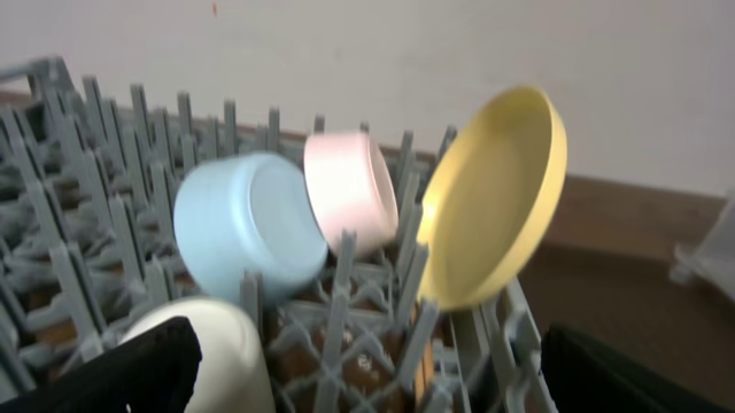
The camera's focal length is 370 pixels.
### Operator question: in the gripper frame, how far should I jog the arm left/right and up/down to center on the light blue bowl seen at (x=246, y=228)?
Left: 0.075 m, down: 0.039 m

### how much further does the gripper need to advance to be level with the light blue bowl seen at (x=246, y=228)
0.127 m

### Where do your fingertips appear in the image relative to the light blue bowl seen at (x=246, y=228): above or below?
Below

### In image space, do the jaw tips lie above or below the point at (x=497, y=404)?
Above

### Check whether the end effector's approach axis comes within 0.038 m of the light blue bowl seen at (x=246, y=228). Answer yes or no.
No

